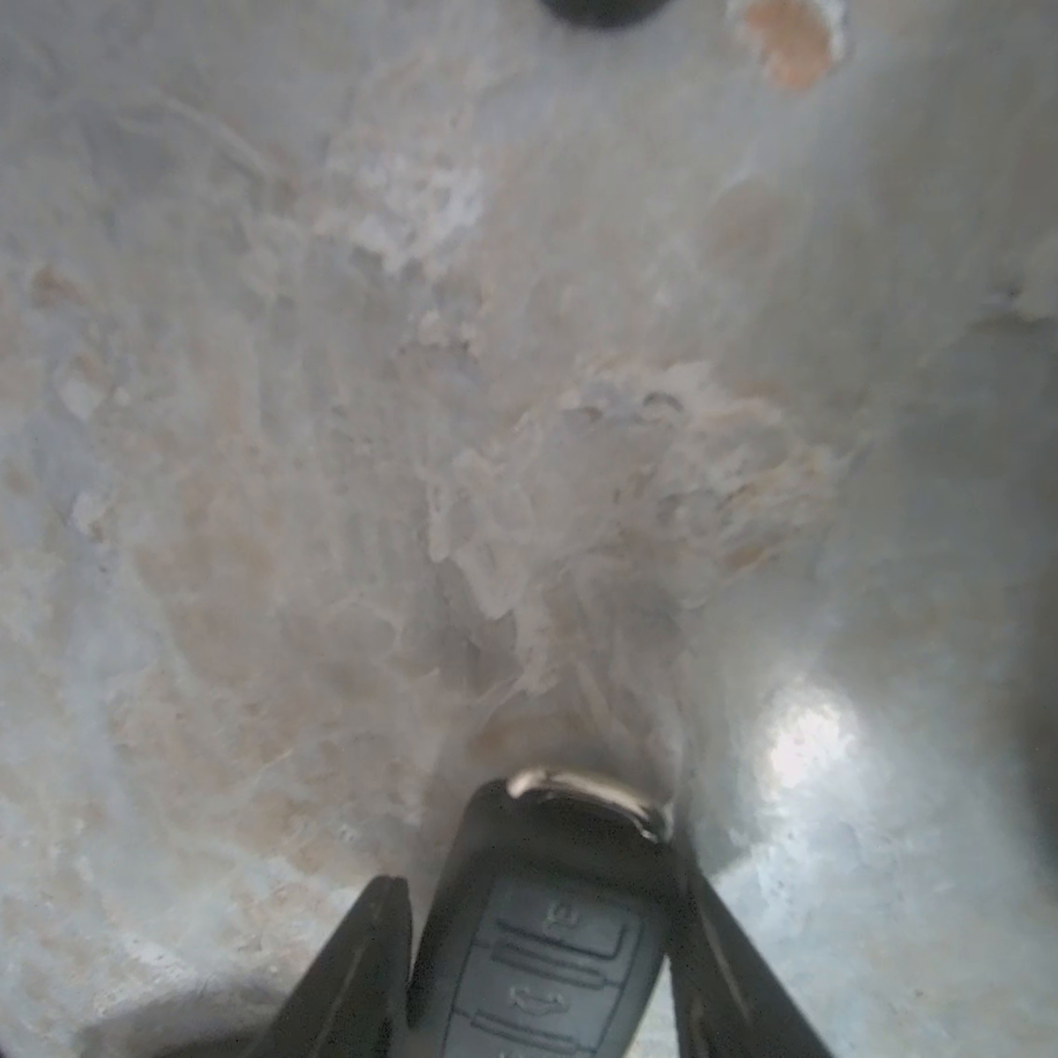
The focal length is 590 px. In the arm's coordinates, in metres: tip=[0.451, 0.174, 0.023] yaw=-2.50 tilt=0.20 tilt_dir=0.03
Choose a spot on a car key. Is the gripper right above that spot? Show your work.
Car key: pixel (545, 938)
Spot straight below the gripper: (538, 898)
Offset right in the image ≈ 0.003 m
Offset up in the image ≈ 0.007 m (as if seen from straight overhead; perspective puts the point's pixel below the landing spot)
Image right, in the arm's axes = (cos(yaw), sin(yaw)) = (cos(-2.50), sin(-2.50)) = (-0.801, -0.598)
Image up, in the arm's axes = (-sin(yaw), cos(yaw)) = (0.598, -0.801)
Move = offset right × image right + offset up × image up = 0.003 × (-0.801, -0.598) + 0.007 × (0.598, -0.801) = (0.002, -0.007) m
Target = tip + move = (0.451, 0.174) + (0.002, -0.007) = (0.453, 0.167) m
Length of the move = √(0.002² + (-0.007)²) = 0.007 m
Lined up (within 0.02 m)? 0.007 < 0.02, so yes
